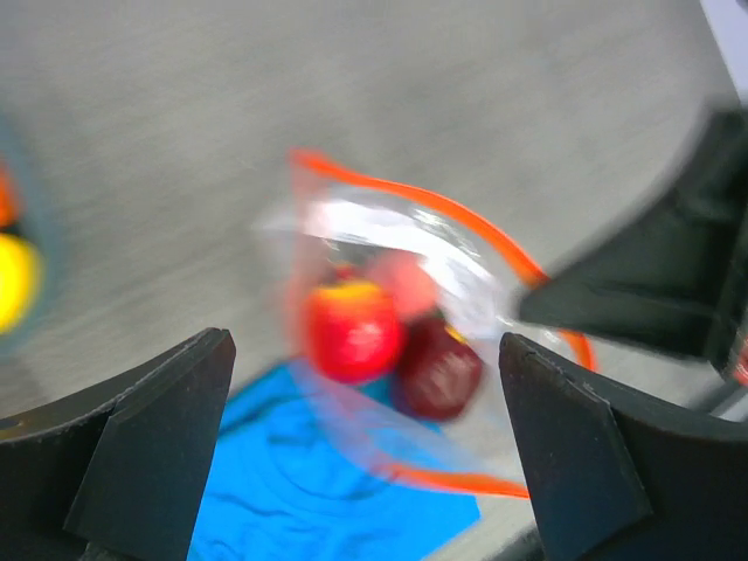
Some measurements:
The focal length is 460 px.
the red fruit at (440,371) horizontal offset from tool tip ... right: 5.2 cm
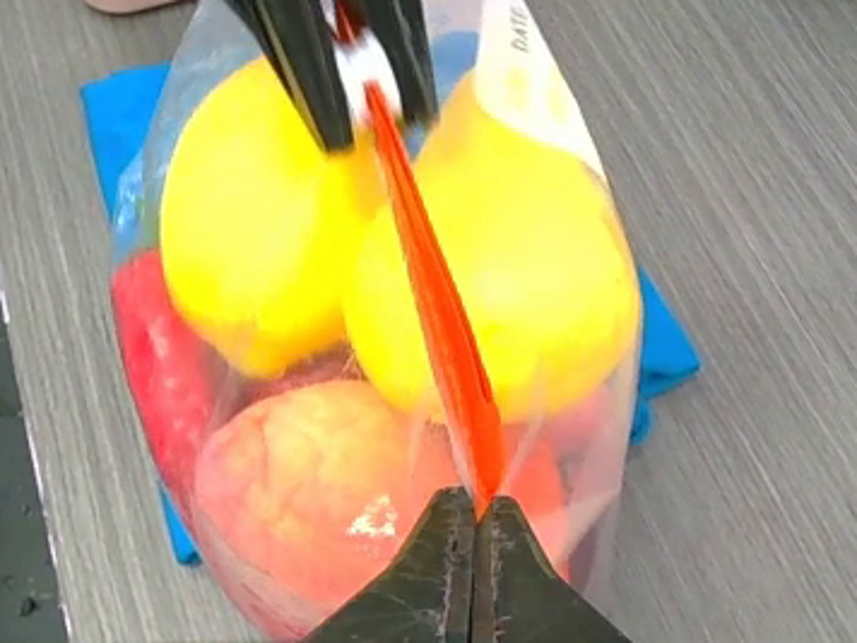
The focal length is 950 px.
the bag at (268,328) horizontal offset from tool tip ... left: 5.6 cm
